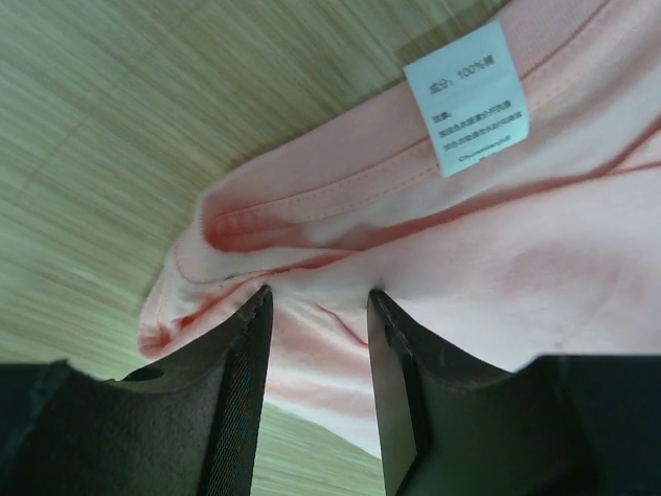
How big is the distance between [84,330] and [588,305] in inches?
8.19

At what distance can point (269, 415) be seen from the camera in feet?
0.698

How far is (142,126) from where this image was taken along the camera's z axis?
0.110 metres

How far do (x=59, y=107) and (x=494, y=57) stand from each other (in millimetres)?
113

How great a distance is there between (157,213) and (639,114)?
0.490 feet

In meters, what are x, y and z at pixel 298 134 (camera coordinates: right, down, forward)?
(-0.009, -0.032, 0.117)

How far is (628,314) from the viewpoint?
0.601ft

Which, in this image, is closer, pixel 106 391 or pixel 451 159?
pixel 106 391

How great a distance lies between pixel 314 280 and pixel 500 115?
0.080 m

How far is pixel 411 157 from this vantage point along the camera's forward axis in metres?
0.124

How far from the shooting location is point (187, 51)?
10.0cm

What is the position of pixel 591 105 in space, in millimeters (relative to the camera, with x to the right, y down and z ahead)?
(75, -41, 117)

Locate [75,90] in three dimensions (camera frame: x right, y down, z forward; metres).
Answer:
(-0.064, -0.040, 0.103)

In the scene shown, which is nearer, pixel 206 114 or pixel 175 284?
pixel 206 114

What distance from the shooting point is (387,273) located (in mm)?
151

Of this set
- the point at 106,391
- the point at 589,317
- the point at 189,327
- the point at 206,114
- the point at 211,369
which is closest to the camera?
the point at 106,391

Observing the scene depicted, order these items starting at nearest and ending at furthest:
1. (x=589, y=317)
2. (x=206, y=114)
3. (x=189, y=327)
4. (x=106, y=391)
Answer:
(x=106, y=391) < (x=206, y=114) < (x=189, y=327) < (x=589, y=317)

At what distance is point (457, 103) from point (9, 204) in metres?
0.132

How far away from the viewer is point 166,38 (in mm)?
98

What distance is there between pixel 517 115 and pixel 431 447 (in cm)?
9.4

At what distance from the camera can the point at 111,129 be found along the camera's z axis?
0.110 meters

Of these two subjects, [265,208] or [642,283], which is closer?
[265,208]

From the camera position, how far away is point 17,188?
0.386 ft
